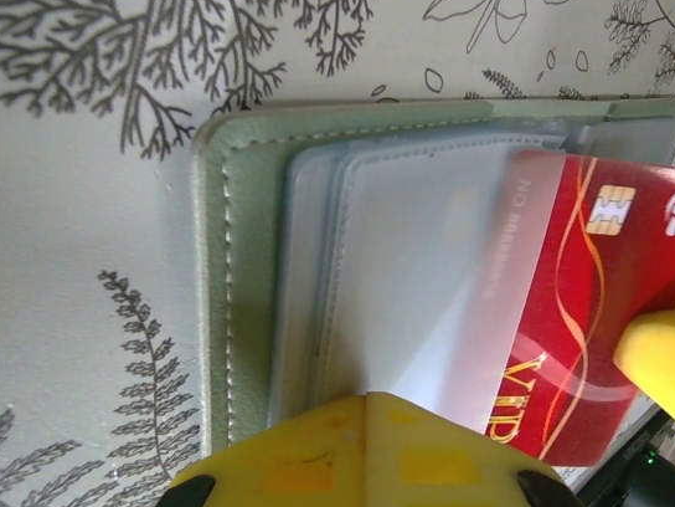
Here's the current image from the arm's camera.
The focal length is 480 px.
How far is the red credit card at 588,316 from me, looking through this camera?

11.2cm

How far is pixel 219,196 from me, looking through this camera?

6.3cm

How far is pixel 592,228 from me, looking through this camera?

10.1cm

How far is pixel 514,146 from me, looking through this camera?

9.2cm

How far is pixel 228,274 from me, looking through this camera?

6.9cm

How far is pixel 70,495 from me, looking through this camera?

7.4cm

